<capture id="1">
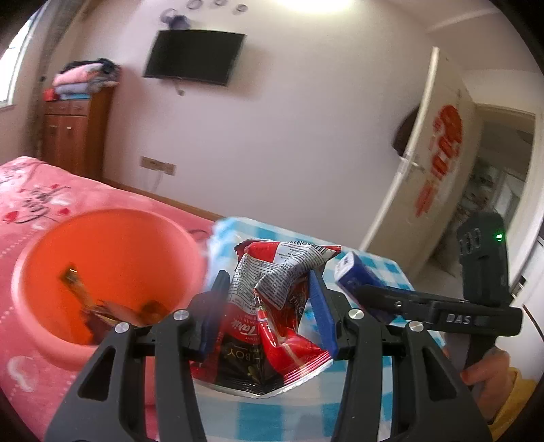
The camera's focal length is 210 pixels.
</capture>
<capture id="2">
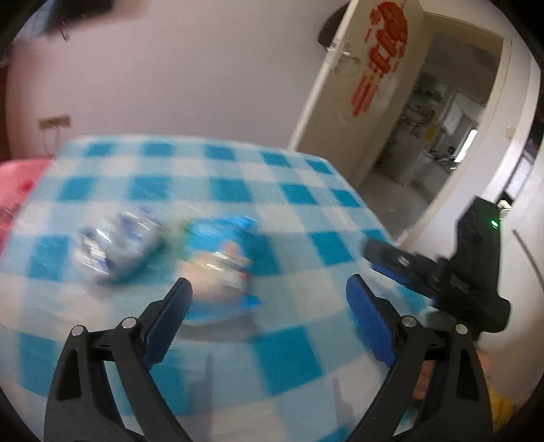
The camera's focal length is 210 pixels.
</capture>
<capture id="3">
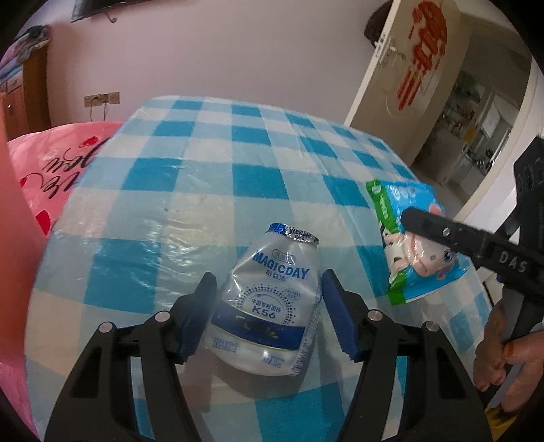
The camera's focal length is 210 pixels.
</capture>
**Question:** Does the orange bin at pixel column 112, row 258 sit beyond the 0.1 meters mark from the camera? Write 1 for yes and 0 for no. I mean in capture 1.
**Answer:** 1

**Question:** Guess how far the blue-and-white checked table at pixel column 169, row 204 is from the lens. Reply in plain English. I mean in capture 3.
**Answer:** The blue-and-white checked table at pixel column 169, row 204 lies at roughly 0.17 meters from the camera.

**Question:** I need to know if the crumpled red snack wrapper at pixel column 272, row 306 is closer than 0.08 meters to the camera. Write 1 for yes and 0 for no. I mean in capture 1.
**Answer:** 0

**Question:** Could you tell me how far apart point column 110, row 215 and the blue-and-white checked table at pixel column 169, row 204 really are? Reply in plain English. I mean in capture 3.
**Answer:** A straight line from point column 110, row 215 to the blue-and-white checked table at pixel column 169, row 204 would be 0.06 meters long.

